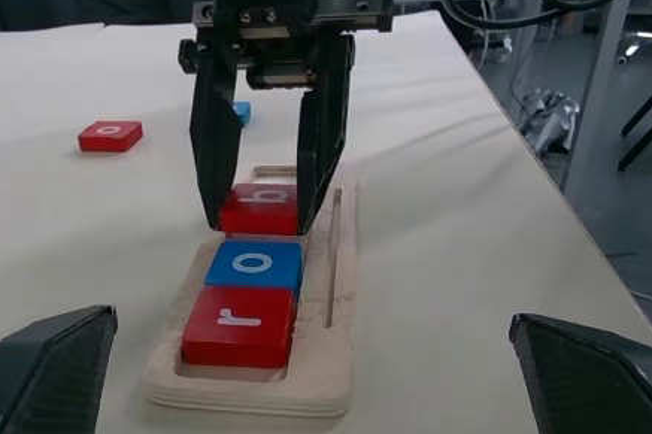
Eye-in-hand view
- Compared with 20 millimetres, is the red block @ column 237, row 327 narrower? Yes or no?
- No.
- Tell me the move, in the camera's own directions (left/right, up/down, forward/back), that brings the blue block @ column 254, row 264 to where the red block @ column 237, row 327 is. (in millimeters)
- 4 millimetres left, then 20 millimetres down, then 25 millimetres back.
